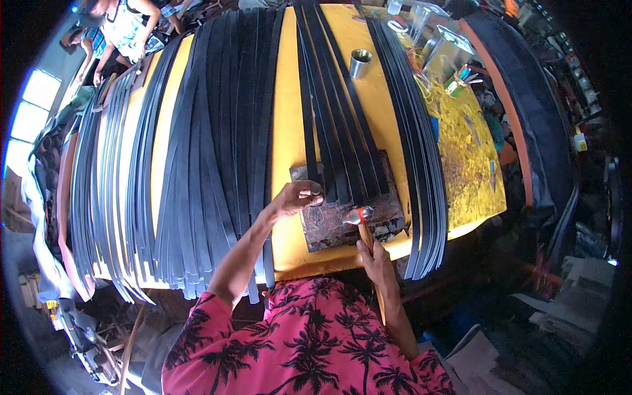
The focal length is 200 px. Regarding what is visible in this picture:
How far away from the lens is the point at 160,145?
1.866 feet

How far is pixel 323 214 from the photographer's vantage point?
0.552m

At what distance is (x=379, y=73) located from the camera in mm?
611

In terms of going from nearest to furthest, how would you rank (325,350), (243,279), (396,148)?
(325,350) < (243,279) < (396,148)

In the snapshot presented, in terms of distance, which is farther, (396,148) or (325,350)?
(396,148)

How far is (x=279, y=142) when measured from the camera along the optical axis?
589 millimetres

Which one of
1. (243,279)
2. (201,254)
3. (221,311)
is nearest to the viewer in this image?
(221,311)

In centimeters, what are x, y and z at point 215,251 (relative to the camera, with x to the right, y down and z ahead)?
(-28.2, 12.3, 53.0)

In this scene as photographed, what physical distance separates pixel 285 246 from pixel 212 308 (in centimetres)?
31.0

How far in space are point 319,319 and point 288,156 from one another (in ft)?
1.467

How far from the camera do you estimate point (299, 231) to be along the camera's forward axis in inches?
22.38

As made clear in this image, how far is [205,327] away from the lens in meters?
0.235

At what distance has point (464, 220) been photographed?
1.885ft

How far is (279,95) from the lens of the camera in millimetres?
600

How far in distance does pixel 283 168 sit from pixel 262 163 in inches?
2.63

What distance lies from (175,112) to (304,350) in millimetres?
825

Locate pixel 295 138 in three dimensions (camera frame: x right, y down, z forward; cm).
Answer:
(-5.1, -21.3, 59.0)

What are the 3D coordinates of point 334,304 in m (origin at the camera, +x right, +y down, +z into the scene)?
(0.049, 0.220, 0.428)

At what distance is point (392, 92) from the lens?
602 mm

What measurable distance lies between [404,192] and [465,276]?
97.2 cm

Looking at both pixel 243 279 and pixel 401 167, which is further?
pixel 401 167

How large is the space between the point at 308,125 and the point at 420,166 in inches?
14.98
